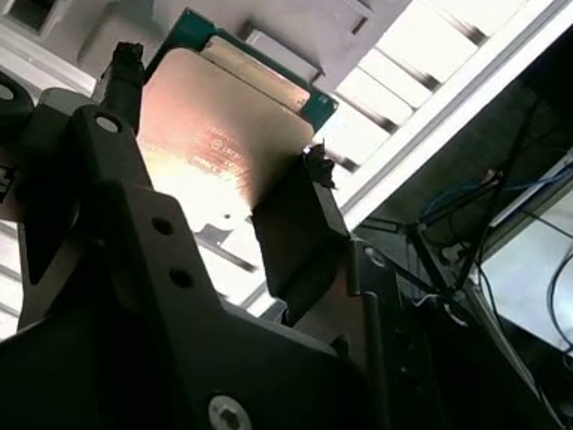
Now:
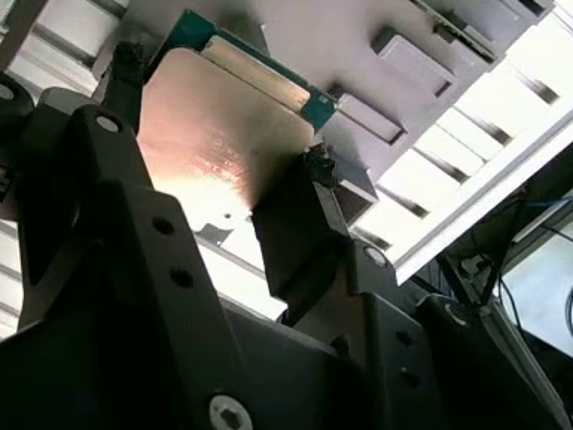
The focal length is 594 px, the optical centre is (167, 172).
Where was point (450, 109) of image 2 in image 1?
[372, 50]
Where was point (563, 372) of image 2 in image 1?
[546, 363]
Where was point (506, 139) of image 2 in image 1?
[436, 85]
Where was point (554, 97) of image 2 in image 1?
[483, 39]
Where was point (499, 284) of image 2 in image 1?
[478, 272]
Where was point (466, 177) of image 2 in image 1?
[396, 128]
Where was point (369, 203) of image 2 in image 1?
hidden
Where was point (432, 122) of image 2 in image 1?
[354, 65]
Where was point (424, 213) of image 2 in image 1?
[355, 167]
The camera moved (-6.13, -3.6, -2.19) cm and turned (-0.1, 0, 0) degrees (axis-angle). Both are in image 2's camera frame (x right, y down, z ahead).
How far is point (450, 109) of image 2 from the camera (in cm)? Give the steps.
Same point in image 1: (372, 50)
Lens distortion: small
With the camera's turn undone = (372, 50) rotated by (0.1, 0, 0) degrees = (372, 49)
Disparity in x = 372 - 450 = -78 px
Pixels from centre = 372 - 167 = 205 px
Depth = (focal length * move right - pixels from centre * move ahead) / disparity = (594 * (-6.13) - 205 * (-2.19)) / (-78) = (-3641.22 - (-448.95)) / (-78) = -3192.27 / (-78) = 40.9 cm
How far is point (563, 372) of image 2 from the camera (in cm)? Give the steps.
Same point in image 1: (546, 363)
Lens distortion: too large to triangulate
Depth ≈ 165.9 cm
